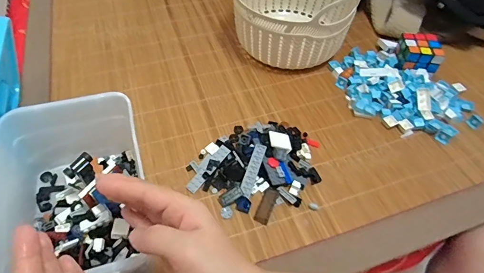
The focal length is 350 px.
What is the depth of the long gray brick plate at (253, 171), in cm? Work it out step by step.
Edges: (261, 144), (244, 196)
True size ≈ 7.7 cm
Apparent size = √((261 - 244)² + (196 - 144)²) = 55 px
Distance = focal length × true size / apparent size = 350 × 7.7 / 55 = 49.0 cm
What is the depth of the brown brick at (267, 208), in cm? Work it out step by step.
Edges: (273, 188), (259, 223)
True size ≈ 5.0 cm
Apparent size = √((273 - 259)² + (223 - 188)²) = 38 px
Distance = focal length × true size / apparent size = 350 × 5.0 / 38 = 46.1 cm
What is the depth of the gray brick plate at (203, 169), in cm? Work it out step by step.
Edges: (225, 145), (187, 190)
True size ≈ 8.2 cm
Apparent size = √((225 - 187)² + (190 - 145)²) = 59 px
Distance = focal length × true size / apparent size = 350 × 8.2 / 59 = 48.6 cm
